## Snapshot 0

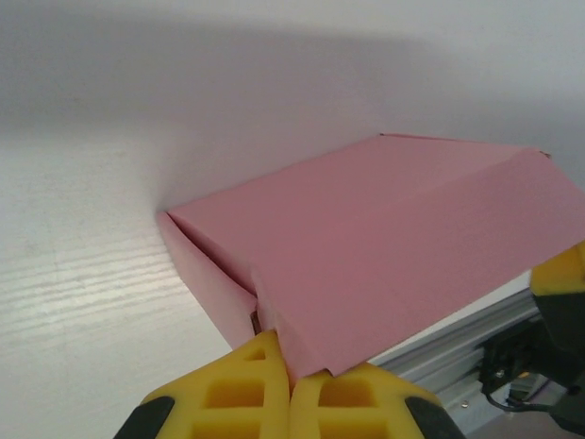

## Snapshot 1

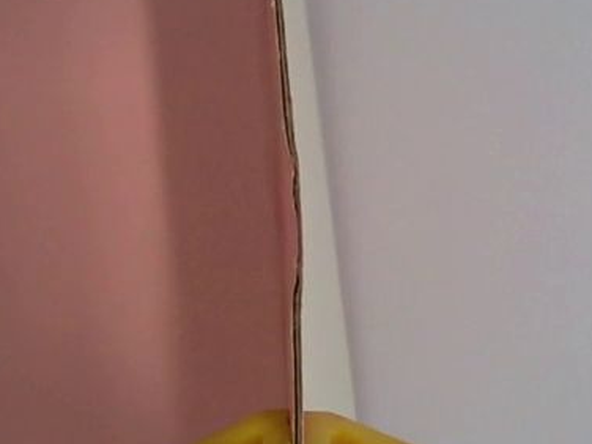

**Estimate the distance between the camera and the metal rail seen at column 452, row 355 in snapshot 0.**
37.4 cm

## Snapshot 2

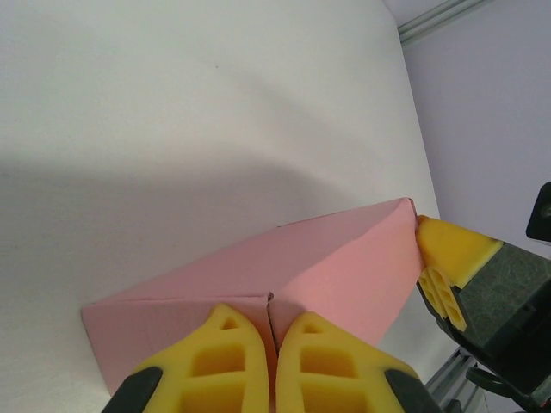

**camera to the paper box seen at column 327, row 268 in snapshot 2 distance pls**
10.6 cm

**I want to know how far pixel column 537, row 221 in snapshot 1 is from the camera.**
49.4 cm

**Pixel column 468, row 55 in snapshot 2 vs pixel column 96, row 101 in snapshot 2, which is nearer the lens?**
pixel column 96, row 101 in snapshot 2

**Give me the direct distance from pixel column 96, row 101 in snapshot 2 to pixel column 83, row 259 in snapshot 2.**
7.4 cm

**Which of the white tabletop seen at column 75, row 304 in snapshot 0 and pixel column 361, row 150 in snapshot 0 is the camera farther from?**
pixel column 361, row 150 in snapshot 0

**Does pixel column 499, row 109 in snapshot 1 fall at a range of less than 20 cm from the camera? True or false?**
false

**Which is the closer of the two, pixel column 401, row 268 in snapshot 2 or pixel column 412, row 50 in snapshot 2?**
pixel column 401, row 268 in snapshot 2

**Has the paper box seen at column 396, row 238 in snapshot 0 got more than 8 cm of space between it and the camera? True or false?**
true

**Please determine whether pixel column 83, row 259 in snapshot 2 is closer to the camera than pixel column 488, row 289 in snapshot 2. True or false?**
true

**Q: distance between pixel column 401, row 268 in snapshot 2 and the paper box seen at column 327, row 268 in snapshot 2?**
7.6 cm

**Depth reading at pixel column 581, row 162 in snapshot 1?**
47.6 cm

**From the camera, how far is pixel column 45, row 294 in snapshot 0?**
16.3 cm

